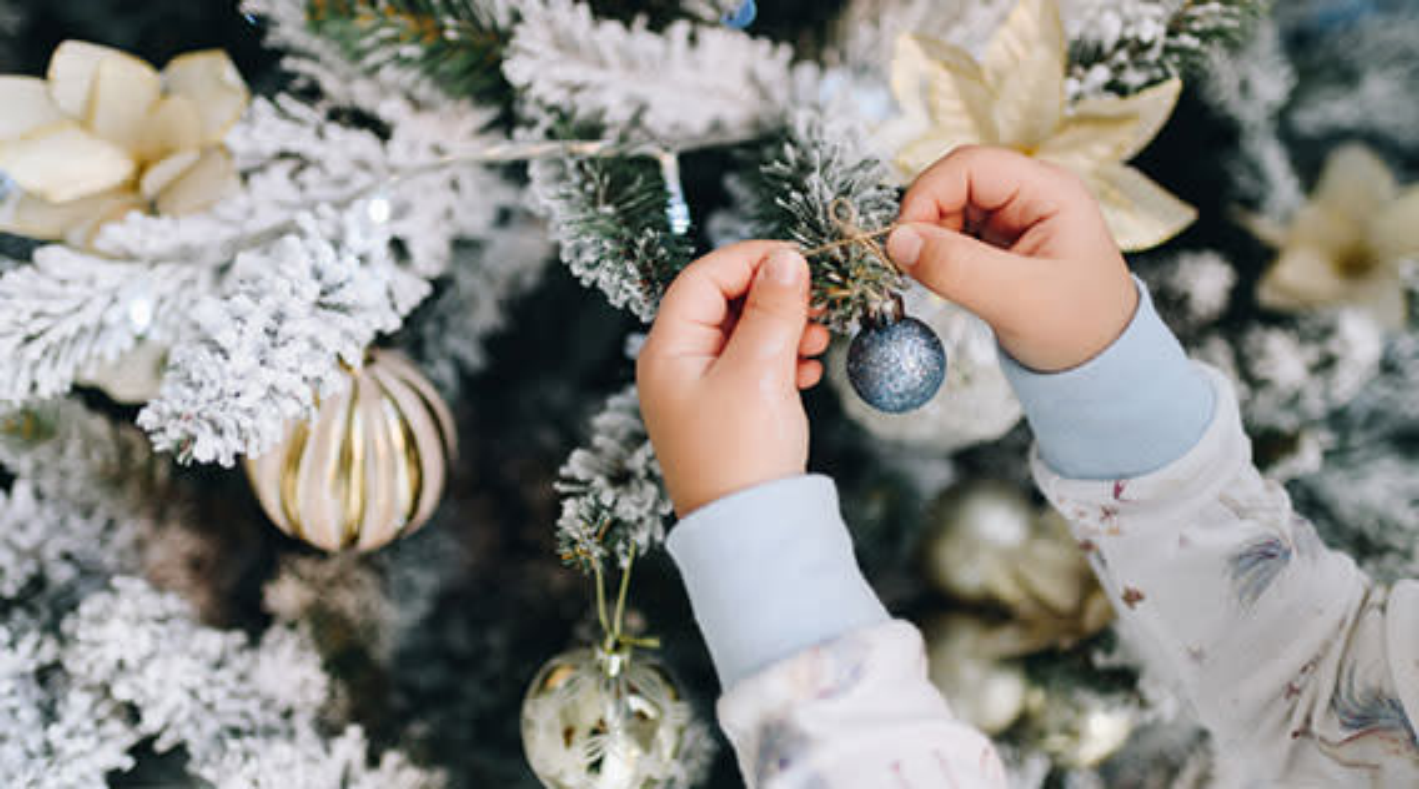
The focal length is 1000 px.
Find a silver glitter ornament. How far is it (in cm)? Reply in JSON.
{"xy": [895, 363], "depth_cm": 30.5}
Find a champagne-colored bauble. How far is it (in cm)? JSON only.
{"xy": [360, 460], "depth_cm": 41.1}
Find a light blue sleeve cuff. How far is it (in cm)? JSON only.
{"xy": [773, 575], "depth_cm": 31.6}
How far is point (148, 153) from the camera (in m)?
0.383
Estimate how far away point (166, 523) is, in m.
0.463
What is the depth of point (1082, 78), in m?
0.373
